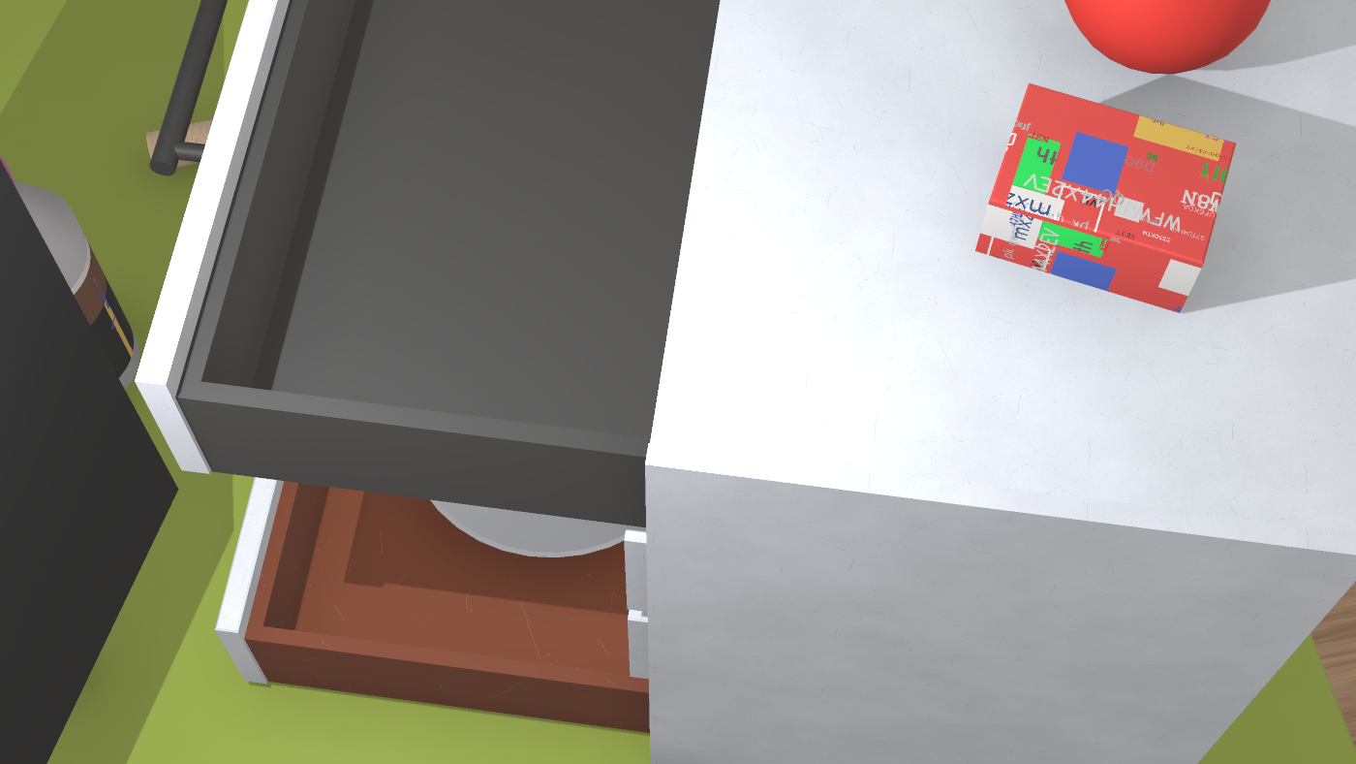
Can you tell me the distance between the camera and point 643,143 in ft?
2.864

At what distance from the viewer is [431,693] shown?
40.55 inches

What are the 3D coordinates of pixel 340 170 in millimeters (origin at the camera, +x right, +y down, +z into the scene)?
(-151, -95, 865)

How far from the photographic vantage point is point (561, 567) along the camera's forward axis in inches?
42.51

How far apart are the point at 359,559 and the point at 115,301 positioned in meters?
0.207

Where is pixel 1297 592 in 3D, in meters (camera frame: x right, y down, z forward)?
(0.232, 0.079, 0.721)

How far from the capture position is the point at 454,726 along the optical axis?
104.9 cm

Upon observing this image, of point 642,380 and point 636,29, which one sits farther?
point 636,29

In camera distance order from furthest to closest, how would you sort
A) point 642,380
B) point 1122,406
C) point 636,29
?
point 636,29, point 642,380, point 1122,406

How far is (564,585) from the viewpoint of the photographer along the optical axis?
3.527 ft

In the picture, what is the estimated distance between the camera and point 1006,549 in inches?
28.41

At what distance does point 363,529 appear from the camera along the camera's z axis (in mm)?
1089

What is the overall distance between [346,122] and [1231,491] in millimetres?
425

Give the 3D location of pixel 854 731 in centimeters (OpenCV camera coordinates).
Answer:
(8.6, 17.0, 94.0)

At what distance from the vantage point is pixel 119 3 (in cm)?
127.4

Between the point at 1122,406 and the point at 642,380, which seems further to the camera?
the point at 642,380

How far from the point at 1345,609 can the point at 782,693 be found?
3.245ft

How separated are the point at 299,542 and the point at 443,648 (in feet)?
0.319

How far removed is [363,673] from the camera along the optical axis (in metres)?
1.015

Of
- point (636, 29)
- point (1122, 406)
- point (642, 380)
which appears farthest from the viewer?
point (636, 29)

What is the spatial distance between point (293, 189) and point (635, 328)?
16.2cm

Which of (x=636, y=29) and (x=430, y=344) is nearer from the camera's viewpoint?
(x=430, y=344)

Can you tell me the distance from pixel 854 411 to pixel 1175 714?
0.253m
